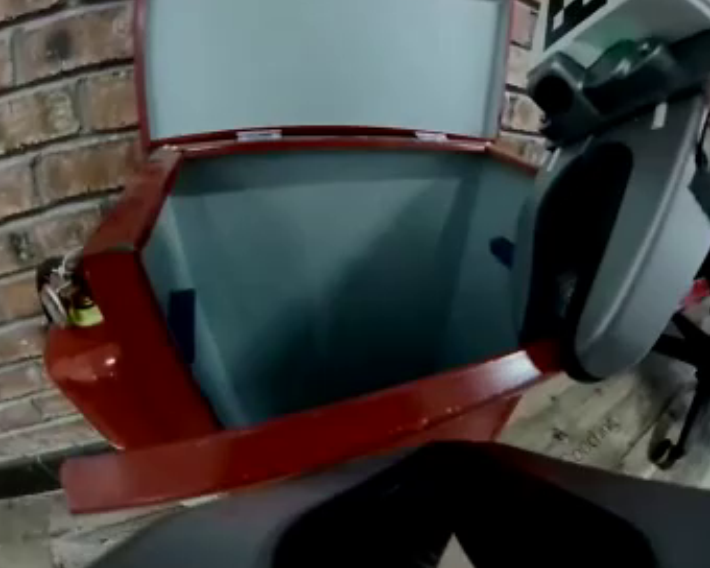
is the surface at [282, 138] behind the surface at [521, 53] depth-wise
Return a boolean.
False

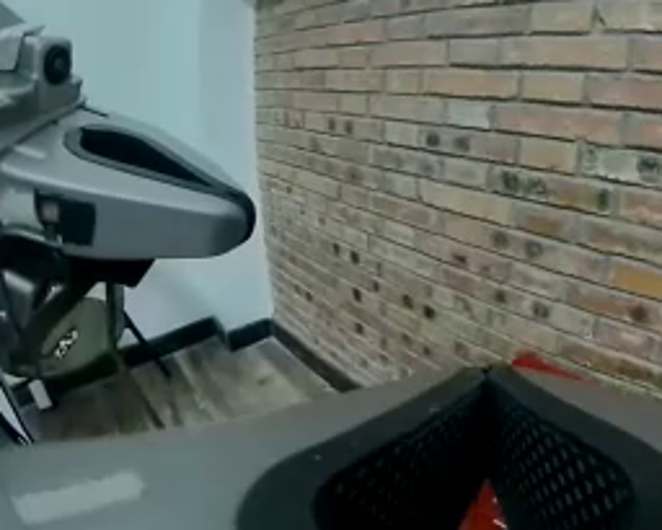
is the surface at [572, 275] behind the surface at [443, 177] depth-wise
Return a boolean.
False

